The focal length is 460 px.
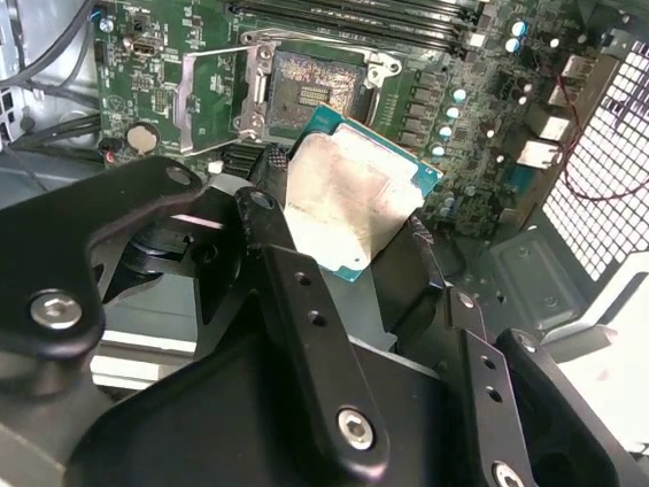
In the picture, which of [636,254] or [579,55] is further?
[579,55]

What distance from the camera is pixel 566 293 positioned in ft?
0.850

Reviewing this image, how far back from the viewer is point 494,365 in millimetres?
91

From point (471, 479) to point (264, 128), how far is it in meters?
0.275

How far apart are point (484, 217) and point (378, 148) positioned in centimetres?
24.5

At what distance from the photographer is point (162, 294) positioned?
9.89 inches

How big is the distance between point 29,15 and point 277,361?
0.321 m

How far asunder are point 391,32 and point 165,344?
0.221m

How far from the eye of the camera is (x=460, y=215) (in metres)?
0.358

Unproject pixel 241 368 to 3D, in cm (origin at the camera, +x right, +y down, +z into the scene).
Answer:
(-1.3, 1.9, 7.1)

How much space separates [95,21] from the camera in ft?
0.884

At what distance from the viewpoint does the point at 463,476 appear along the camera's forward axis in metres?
0.067

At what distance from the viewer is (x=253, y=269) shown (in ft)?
0.294

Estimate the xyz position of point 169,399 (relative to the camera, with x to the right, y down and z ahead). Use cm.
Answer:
(-2.1, 2.1, 6.2)

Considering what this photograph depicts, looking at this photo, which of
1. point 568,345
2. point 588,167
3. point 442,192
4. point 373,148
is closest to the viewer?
point 373,148

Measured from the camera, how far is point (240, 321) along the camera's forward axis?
3.56 inches

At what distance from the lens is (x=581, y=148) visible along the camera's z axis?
0.910 feet

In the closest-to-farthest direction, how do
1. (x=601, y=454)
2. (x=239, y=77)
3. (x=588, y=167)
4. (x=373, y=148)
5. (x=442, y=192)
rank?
(x=601, y=454)
(x=373, y=148)
(x=588, y=167)
(x=239, y=77)
(x=442, y=192)

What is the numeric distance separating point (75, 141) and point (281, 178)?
0.904 ft

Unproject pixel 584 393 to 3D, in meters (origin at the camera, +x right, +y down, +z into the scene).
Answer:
(0.142, 0.082, 0.254)

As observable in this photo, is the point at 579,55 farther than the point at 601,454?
Yes

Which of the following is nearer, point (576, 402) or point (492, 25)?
point (576, 402)

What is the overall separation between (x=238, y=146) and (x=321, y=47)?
8.8cm
